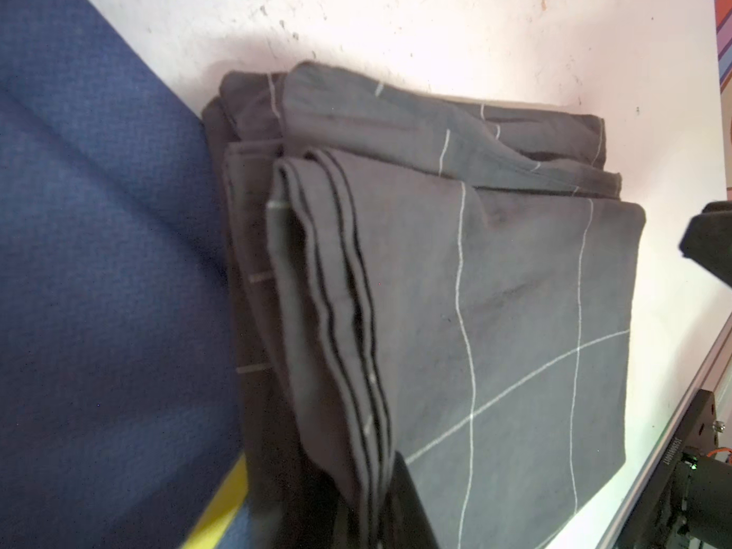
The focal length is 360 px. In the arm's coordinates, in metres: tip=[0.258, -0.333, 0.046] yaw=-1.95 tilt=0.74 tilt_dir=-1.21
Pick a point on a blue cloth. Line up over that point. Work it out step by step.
Blue cloth: at (47, 428)
Spot straight below the gripper: (317, 431)
Error right in the picture ≈ -0.068 m
Error up in the picture ≈ 0.017 m
Picture right, in the arm's axes = (cos(yaw), sin(yaw)) = (cos(-1.95), sin(-1.95)) = (-0.370, -0.929)
Picture up, in the arm's axes = (-sin(yaw), cos(yaw)) = (0.929, -0.370)
Move = error right × picture right + error up × picture up = -0.068 × (-0.370, -0.929) + 0.017 × (0.929, -0.370) = (0.041, 0.057) m
Target = tip + move = (0.258, -0.333) + (0.041, 0.057) = (0.299, -0.276) m
Length of the move = √(0.041² + 0.057²) = 0.070 m
Lined up before moving (within 0.02 m)? 0.070 ≥ 0.02, so no
